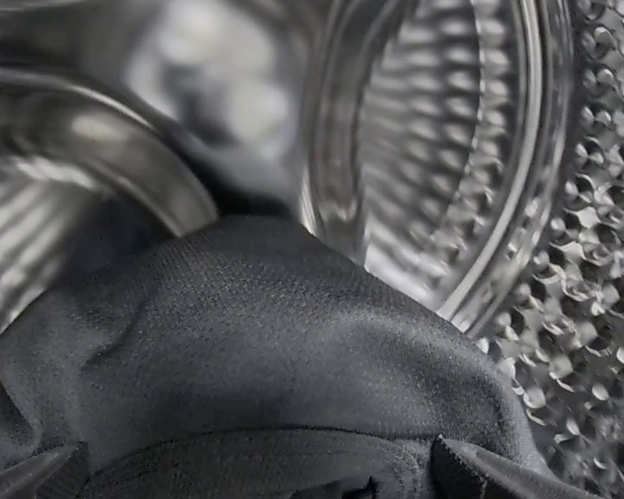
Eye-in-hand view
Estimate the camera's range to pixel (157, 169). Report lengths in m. Approx. 0.147 m
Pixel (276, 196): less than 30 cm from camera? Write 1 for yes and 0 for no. 1
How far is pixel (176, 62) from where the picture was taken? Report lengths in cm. Approx. 14.2 cm
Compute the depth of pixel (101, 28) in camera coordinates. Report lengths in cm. Approx. 12.7 cm
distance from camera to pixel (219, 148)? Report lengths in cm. Approx. 15.5 cm
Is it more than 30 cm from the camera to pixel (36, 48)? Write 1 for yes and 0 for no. 0
